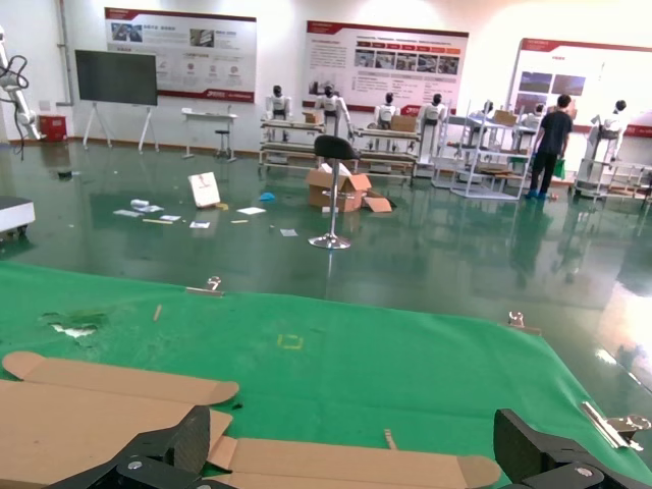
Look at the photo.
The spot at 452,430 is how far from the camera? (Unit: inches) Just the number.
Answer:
18.6
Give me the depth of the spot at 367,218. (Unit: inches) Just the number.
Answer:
133.4
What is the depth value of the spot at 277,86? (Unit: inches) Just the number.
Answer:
165.9
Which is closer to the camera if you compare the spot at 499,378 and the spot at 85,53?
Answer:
spot at 499,378
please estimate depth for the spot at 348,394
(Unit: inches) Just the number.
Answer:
20.5
